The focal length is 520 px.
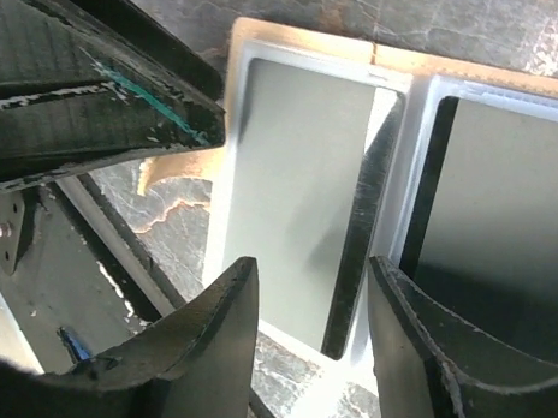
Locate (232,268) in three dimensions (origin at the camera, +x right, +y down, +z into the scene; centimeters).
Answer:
(-1.1, 1.5, 13.1)

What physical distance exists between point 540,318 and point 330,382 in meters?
0.085

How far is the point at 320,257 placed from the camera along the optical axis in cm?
16.1

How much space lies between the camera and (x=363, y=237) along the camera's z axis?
149 millimetres

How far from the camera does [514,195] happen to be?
116 millimetres

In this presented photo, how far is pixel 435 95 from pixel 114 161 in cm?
9.6

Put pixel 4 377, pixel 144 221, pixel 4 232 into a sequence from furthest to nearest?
pixel 4 232 → pixel 144 221 → pixel 4 377

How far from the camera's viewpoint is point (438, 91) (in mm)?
128

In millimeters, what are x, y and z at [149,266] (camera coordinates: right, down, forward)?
(-62, 27, 256)

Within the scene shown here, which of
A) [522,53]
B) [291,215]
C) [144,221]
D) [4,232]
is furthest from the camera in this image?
[4,232]

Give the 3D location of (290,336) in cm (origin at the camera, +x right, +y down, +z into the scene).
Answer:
(0.4, 4.3, 17.5)

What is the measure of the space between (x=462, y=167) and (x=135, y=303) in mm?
192

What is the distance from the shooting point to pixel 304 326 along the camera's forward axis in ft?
0.556

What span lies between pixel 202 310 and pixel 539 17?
10.1 centimetres

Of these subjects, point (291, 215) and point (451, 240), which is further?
point (291, 215)

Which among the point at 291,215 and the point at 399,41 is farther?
the point at 291,215

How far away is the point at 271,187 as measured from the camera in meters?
0.170

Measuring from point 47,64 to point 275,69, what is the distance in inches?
2.49

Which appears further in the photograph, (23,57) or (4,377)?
(23,57)

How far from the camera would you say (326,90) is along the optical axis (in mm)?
150

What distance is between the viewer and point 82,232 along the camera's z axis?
0.292 meters

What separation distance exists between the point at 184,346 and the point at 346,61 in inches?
3.73

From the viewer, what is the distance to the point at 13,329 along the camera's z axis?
0.376 m
